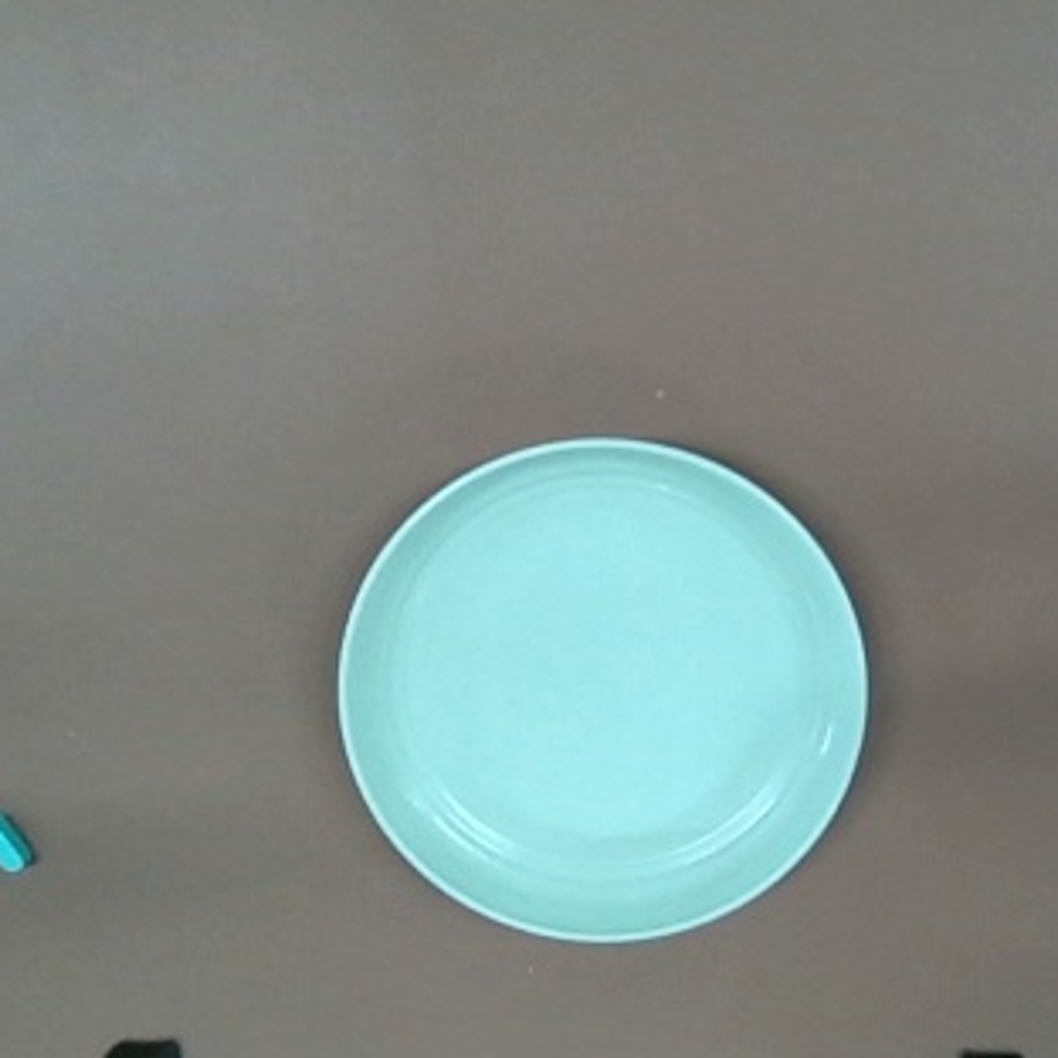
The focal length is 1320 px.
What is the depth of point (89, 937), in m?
0.544
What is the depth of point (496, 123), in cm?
46.4
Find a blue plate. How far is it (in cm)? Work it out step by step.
Pixel: (605, 662)
Edge pixels: (340, 690), (866, 690)
Span in the image = 866 - 340 = 526 px
Actual span ≈ 19.8 cm
Distance from the camera = focal length × actual span / span in the image = 1320 × 19.8 / 526 = 49.7 cm
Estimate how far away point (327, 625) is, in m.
0.510
